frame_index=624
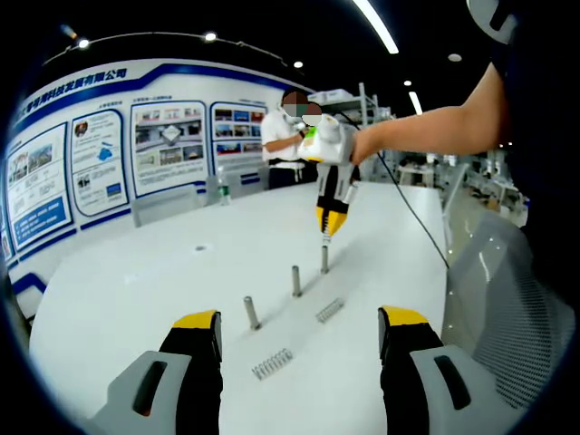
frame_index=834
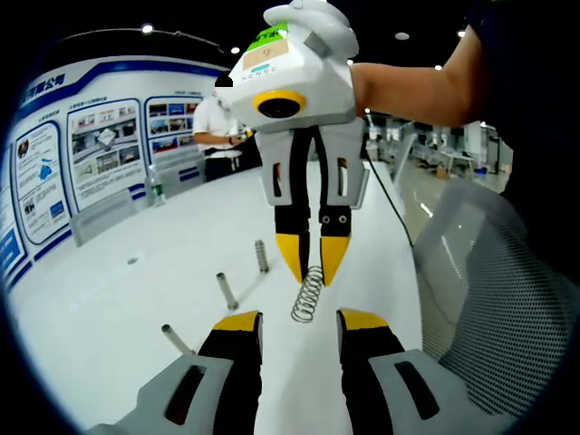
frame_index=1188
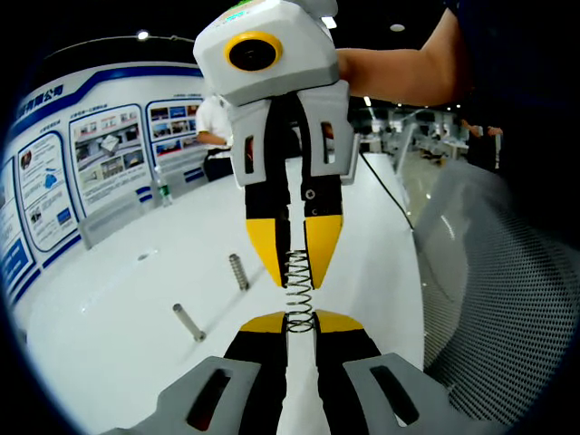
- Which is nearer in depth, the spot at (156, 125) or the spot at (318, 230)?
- The spot at (318, 230).
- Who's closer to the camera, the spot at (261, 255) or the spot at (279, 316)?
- The spot at (279, 316).
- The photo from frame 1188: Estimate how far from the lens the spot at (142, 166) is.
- 159.8 cm.
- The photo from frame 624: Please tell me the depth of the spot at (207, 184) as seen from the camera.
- 216.4 cm.
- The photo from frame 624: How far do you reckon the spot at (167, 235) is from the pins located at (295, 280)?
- 60.5 cm.
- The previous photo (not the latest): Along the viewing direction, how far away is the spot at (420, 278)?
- 26.7 cm.
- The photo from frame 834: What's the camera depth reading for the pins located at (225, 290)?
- 22.1 cm.
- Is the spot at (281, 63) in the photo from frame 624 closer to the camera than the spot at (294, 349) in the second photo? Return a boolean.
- False
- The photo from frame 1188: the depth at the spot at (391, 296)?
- 20.6 cm.
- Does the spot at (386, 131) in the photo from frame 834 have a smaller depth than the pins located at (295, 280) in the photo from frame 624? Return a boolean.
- False
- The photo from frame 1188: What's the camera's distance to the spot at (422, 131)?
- 430.8 cm.
